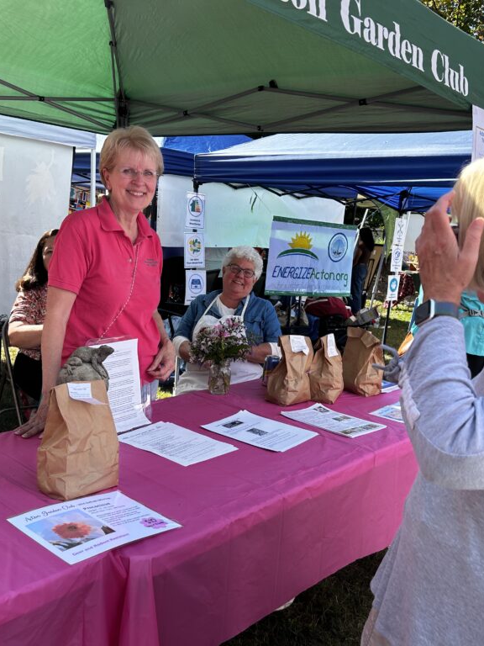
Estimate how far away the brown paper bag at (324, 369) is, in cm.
241.5
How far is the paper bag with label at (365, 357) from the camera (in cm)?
260.0
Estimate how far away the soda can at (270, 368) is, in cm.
246.1
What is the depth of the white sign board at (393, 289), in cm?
748.8
